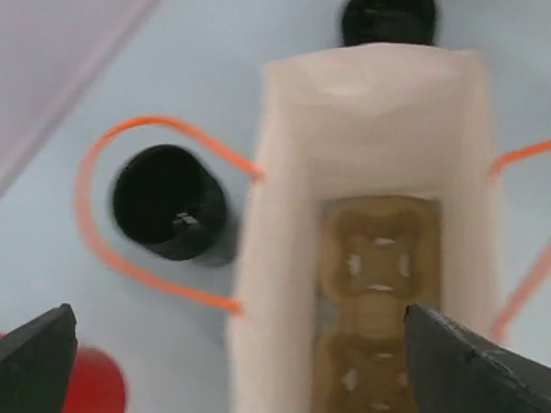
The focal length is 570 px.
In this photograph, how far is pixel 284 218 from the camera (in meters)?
0.374

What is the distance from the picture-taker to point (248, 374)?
287 mm

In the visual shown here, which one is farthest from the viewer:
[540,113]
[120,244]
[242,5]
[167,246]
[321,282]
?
[242,5]

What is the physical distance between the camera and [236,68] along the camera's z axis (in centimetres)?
64.5

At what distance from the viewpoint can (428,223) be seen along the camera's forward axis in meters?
0.490

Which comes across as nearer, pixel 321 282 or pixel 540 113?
pixel 321 282

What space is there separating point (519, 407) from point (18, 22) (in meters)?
0.643

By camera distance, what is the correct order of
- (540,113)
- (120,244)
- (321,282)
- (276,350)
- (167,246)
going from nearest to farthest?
(276,350) < (167,246) < (321,282) < (540,113) < (120,244)

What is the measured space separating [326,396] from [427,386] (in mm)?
360

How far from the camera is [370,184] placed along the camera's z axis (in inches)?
18.71

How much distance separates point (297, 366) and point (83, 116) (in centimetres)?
42.7

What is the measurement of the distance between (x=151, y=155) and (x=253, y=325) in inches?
9.16

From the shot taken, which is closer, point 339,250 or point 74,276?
point 339,250

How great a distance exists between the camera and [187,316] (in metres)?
0.565

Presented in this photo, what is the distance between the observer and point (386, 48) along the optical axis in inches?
12.51

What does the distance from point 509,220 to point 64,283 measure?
1.515 feet

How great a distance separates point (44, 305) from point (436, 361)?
1.884 feet

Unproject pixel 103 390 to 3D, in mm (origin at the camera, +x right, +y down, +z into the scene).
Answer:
(-164, 175, 517)

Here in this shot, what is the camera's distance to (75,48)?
2.218 feet

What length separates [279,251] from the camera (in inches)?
14.40

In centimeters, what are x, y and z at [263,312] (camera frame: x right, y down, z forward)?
(-0.7, 6.1, 32.0)

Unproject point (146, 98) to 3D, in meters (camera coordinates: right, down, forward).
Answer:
(-0.151, -0.125, 0.663)
